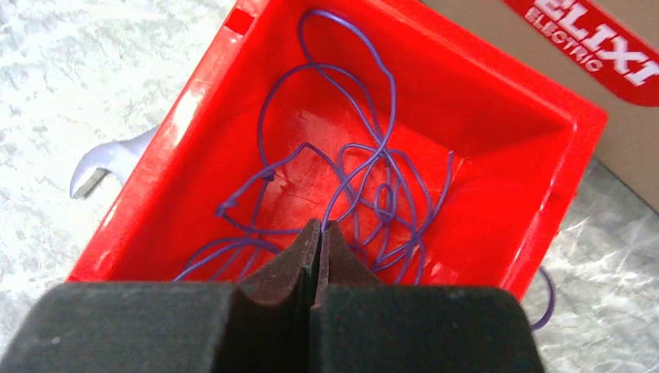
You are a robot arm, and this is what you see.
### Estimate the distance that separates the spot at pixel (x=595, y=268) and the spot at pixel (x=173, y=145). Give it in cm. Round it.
20 centimeters

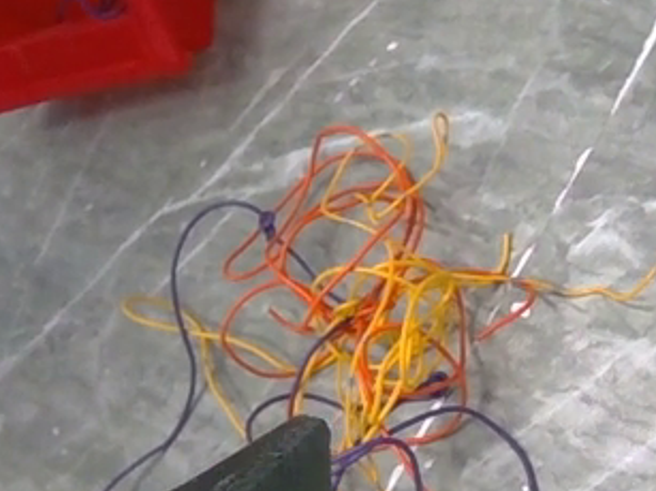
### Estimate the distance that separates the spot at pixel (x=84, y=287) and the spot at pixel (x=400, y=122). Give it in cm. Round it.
16 centimeters

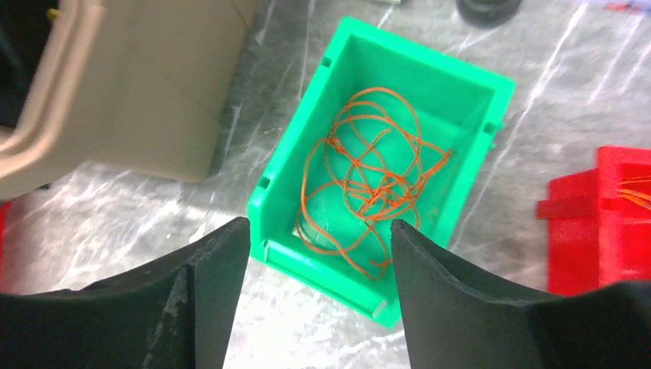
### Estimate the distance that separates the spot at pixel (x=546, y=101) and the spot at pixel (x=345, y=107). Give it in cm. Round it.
17 centimeters

